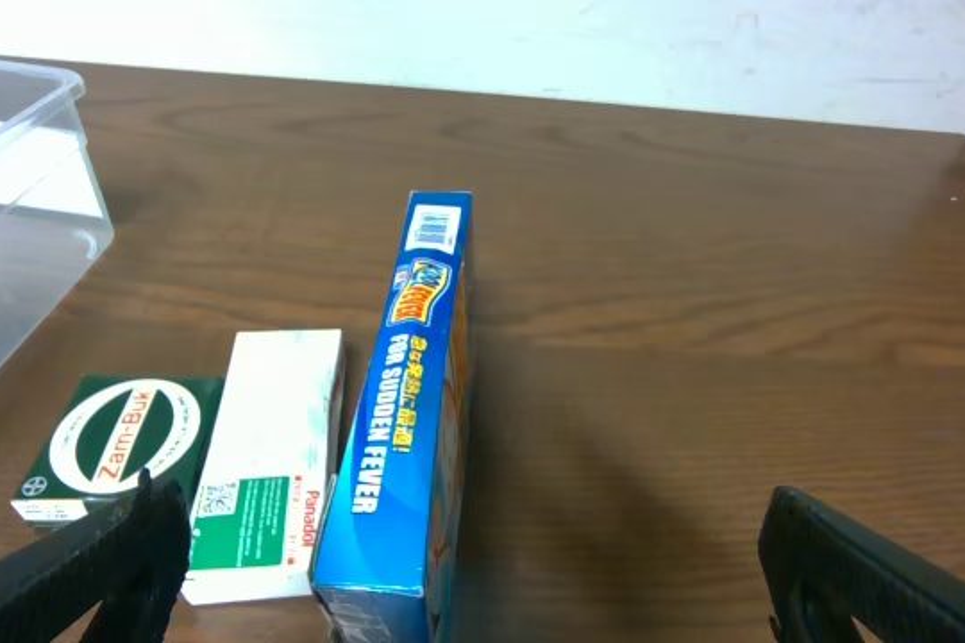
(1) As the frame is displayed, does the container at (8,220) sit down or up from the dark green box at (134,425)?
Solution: up
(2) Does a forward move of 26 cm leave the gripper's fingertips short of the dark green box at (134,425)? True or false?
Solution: false
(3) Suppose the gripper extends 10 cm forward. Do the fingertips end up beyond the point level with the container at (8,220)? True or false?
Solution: false
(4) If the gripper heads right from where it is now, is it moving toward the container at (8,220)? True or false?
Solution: false
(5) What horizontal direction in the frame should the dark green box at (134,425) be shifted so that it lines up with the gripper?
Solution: right
